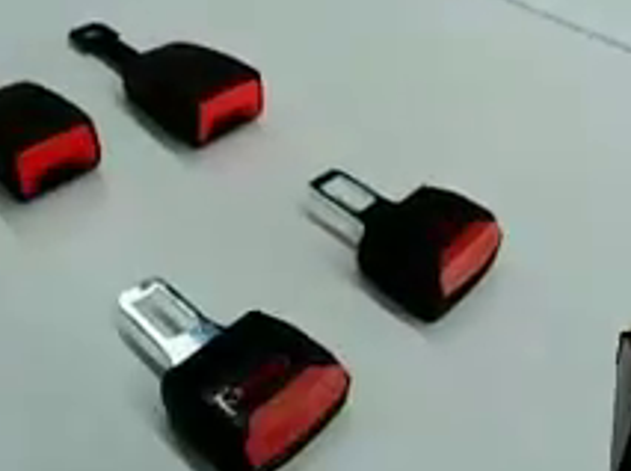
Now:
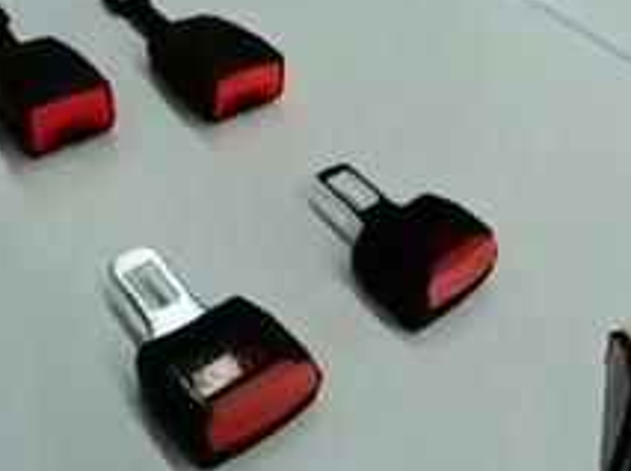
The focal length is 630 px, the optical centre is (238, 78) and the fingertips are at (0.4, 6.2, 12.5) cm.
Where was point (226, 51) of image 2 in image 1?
[202, 75]
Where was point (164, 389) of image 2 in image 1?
[197, 413]
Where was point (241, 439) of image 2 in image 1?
[280, 452]
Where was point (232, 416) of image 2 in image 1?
[268, 430]
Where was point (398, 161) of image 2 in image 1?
[386, 160]
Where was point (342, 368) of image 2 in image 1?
[365, 368]
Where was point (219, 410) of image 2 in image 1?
[254, 426]
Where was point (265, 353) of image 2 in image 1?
[291, 363]
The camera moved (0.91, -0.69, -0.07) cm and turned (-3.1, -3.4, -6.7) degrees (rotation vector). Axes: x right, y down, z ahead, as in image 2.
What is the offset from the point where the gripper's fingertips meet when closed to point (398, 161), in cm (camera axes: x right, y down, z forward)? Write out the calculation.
In image 1: (386, 160)
Lens distortion: small
Without the rotation = (386, 160) rotated by (3.1, 3.4, 6.7) degrees = (416, 146)
Disparity in x = 416 − 398 = 18 px
Pixels from centre = 416 − 238 = 178 px
Depth = (focal length × move right − pixels from centre × move ahead) / disparity = (630 × 0.91 − 178 × (-0.07)) / 18 = (573.3 − (-12.46)) / 18 = 585.76 / 18 = 32.5 cm
Right of the camera ≈ 8.5 cm
Down from the camera ≈ 4.4 cm
Offset = (right, down, depth) − fingertips = (8.5, 4.4, 32.5) − (0.4, 6.2, 12.5) = (8.1, -1.8, 20.0) cm
Is that point where the fingertips would close? no
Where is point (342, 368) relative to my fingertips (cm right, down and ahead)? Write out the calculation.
In image 1: (365, 368)
Lens distortion: noticeable, but triangulation still works here
Without the rotation = (365, 368) rotated by (3.1, 3.4, 6.7) degrees = (368, 346)
Disparity in x = 368 − 342 = 26 px
Pixels from centre = 368 − 238 = 130 px
Depth = (focal length × move right − pixels from centre × move ahead) / disparity = (630 × 0.91 − 130 × (-0.07)) / 26 = (573.3 − (-9.1)) / 26 = 582.4 / 26 = 22.4 cm
Right of the camera ≈ 4.0 cm
Down from the camera ≈ 11.3 cm
Offset = (right, down, depth) − fingertips = (4.0, 11.3, 22.4) − (0.4, 6.2, 12.5) = (3.6, 5.1, 9.9) cm
Is that point where the fingertips would close? no
